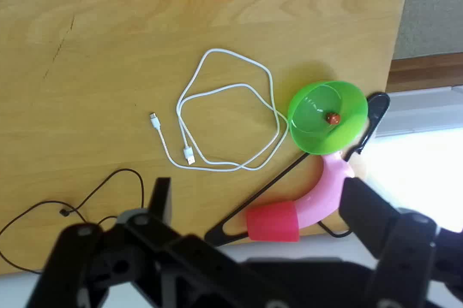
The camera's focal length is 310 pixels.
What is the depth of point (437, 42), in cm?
124.4
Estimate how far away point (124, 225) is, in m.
0.113
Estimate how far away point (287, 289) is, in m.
0.080
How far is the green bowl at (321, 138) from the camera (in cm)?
49.9
